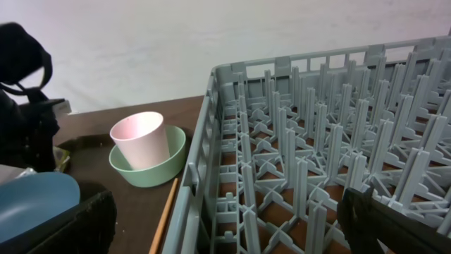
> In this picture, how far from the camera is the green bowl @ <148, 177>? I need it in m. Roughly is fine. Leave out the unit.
0.32
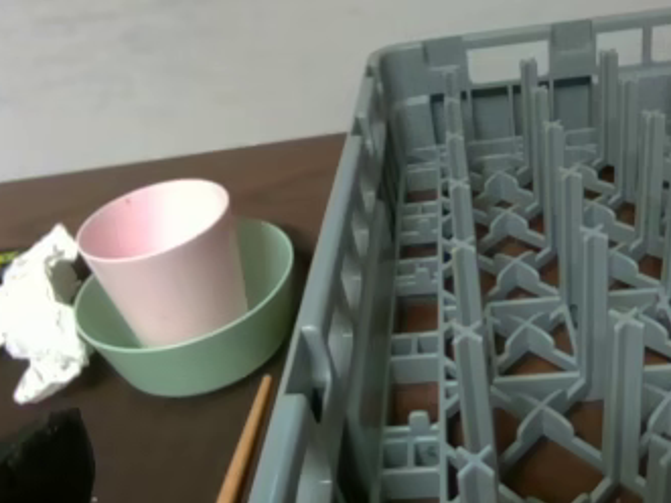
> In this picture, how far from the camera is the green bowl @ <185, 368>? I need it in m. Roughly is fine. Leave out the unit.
0.32
